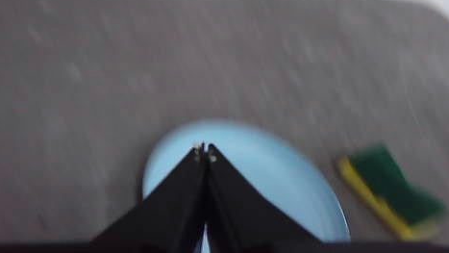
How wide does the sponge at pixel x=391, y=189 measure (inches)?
Roughly 2.0 inches
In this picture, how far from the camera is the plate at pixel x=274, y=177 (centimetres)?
Roughly 46.3 centimetres
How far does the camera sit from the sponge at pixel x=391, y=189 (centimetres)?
Roughly 48.4 centimetres
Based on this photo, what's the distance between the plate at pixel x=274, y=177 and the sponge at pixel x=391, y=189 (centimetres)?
Roughly 13.5 centimetres
